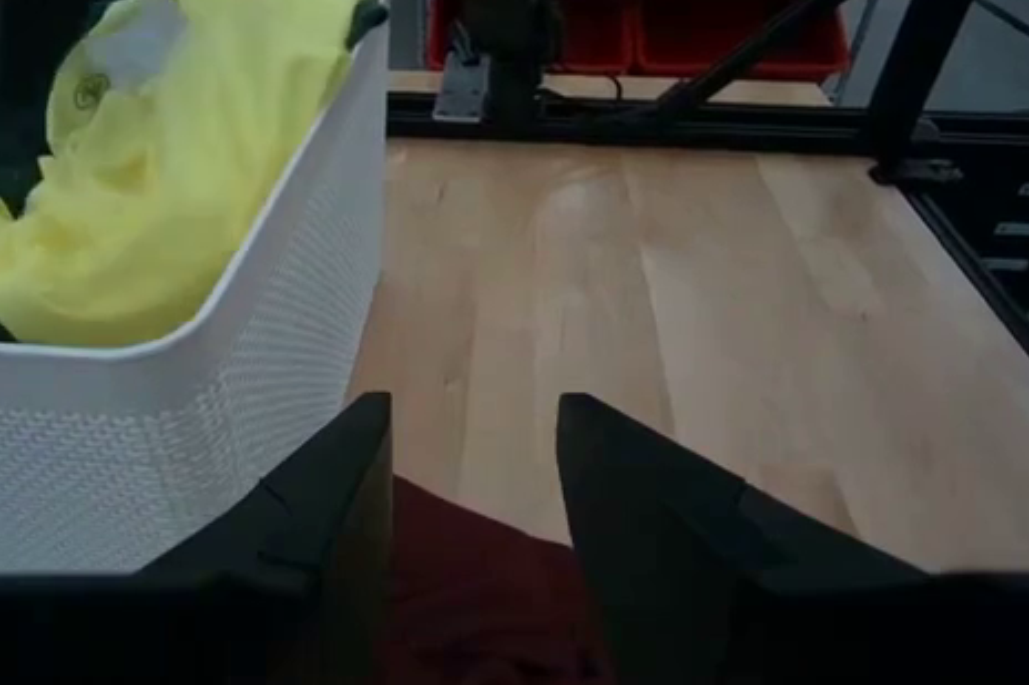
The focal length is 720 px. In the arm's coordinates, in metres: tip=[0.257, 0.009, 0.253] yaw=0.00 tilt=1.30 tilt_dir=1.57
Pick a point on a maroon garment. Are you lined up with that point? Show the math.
Maroon garment: at (475, 606)
Where the gripper would land if lowered vertically: below the image
Error right in the image ≈ 0.020 m
Error up in the image ≈ 0.118 m
Image right, in the arm's axes = (cos(yaw), sin(yaw)) = (cos(0.00), sin(0.00)) = (1.000, 0.000)
Image up, in the arm's axes = (-sin(yaw), cos(yaw)) = (0.000, 1.000)
Move = error right × image right + error up × image up = 0.020 × (1.000, 0.000) + 0.118 × (0.000, 1.000) = (0.020, 0.118) m
Target = tip + move = (0.257, 0.009) + (0.020, 0.118) = (0.277, 0.127) m
Length of the move = √(0.020² + 0.118²) = 0.120 m
Lined up (within 0.02 m)? 0.120 ≥ 0.02, so no
